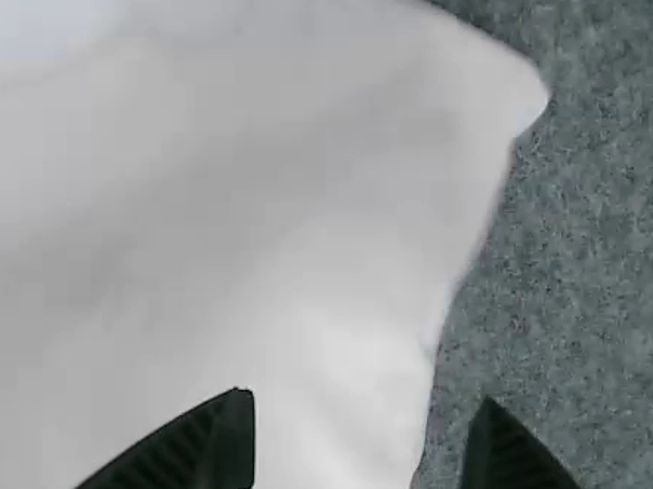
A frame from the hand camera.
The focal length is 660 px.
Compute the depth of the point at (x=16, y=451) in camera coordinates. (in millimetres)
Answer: about 167 millimetres
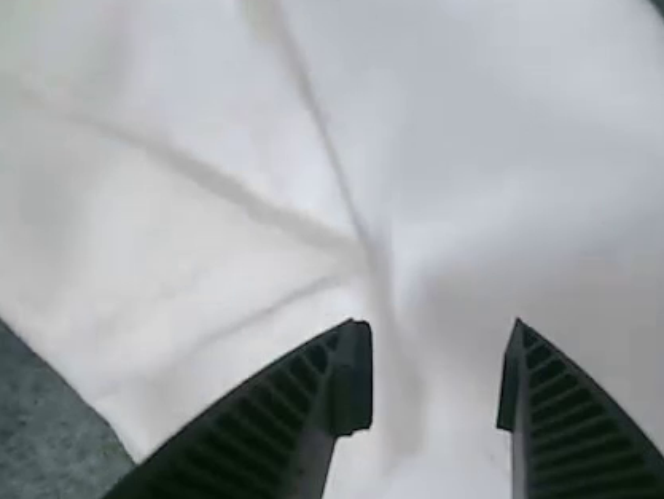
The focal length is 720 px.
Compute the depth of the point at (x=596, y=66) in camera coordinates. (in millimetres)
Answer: about 125 millimetres
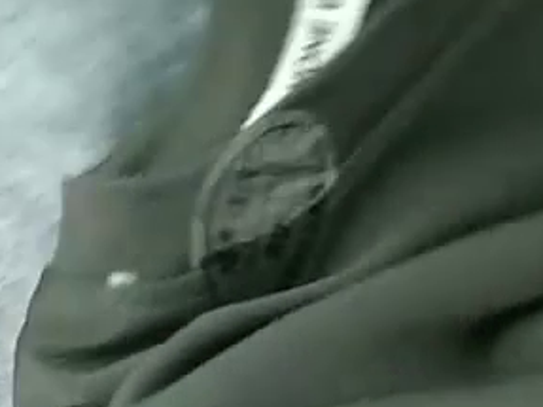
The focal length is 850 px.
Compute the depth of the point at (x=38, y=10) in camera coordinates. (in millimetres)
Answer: about 184 millimetres
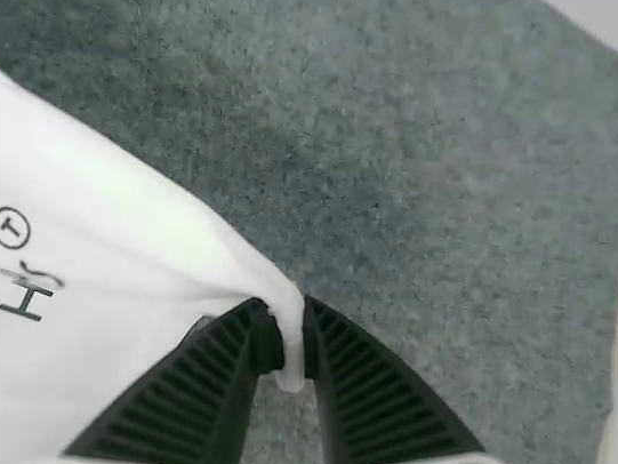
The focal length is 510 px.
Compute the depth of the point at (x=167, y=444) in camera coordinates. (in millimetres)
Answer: about 84 millimetres
